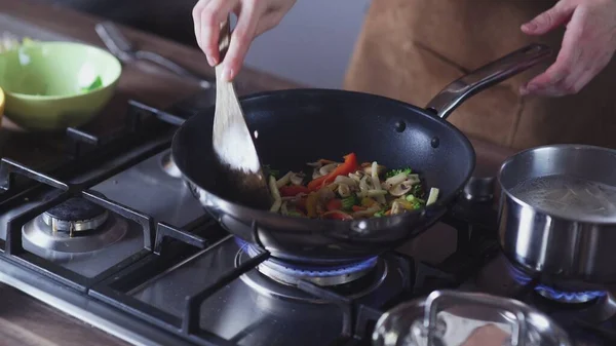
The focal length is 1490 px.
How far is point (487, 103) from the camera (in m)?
1.979
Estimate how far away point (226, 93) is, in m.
1.519
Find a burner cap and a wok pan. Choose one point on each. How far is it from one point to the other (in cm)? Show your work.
Burner cap: at (75, 216), depth: about 154.6 cm
Wok pan: at (338, 137), depth: about 164.1 cm
Gap across the image: about 28.7 cm
Depth gap = 164.1 - 154.6 = 9.5 cm
Straight-line distance = sqrt(gap across the image^2 + depth gap^2) = sqrt(28.7^2 + 9.5^2) = 30.2 cm
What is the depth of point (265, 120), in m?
1.625
